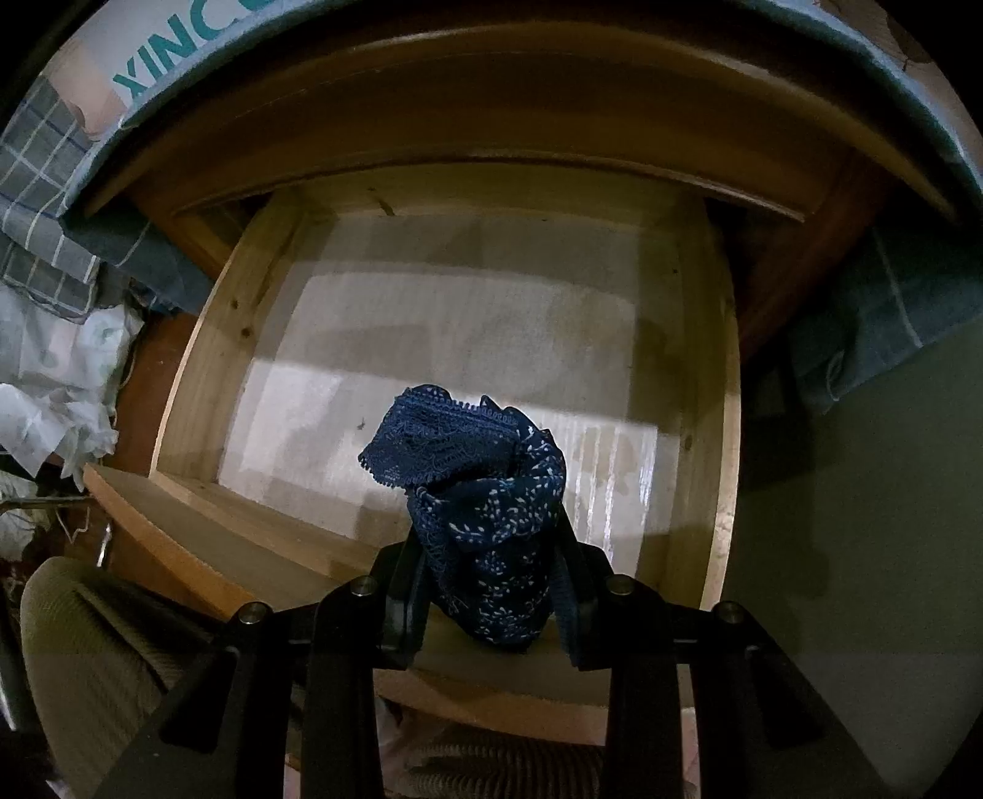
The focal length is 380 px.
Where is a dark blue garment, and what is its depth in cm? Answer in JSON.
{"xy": [483, 478], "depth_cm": 9.5}
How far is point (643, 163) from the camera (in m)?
0.118
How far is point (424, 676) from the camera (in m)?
0.092
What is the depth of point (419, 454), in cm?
9.8
